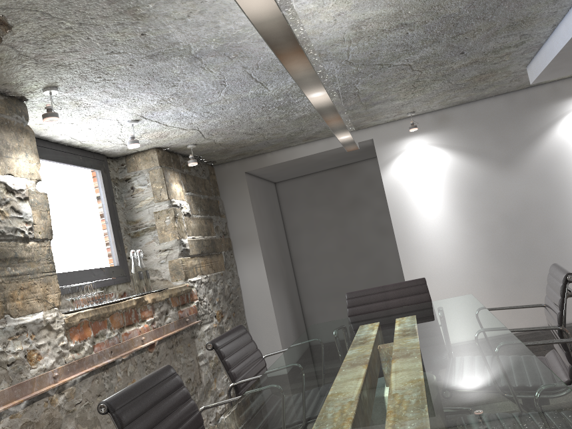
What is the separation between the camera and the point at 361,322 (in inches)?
119

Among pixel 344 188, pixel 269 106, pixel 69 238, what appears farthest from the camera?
pixel 344 188

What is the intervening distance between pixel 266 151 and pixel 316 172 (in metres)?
1.45

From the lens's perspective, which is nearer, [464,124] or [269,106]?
[269,106]

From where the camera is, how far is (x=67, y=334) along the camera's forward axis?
9.40 ft

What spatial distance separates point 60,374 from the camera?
2699mm

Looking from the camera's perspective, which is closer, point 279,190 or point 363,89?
point 363,89

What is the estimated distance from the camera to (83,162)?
4.12m

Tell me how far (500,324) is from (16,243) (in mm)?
2068

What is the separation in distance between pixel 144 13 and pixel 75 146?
1.98 meters

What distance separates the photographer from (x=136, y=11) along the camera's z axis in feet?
7.41

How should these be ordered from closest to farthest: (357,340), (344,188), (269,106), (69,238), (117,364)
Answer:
(357,340), (117,364), (69,238), (269,106), (344,188)

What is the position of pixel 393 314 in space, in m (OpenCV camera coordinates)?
(0.56, 0.52, 3.05)

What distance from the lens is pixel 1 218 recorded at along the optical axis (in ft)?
8.48

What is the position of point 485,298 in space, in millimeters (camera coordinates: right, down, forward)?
(1821, 764, 5355)

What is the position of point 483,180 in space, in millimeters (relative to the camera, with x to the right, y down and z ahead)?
(1817, -309, 5384)

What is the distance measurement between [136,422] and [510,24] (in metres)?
2.94

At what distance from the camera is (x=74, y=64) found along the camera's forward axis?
2647mm

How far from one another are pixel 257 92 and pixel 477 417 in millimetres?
2778

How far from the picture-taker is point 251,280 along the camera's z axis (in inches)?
228

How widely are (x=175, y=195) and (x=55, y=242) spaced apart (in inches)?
47.2

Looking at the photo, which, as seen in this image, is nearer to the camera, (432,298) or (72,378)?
(72,378)

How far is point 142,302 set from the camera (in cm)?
367
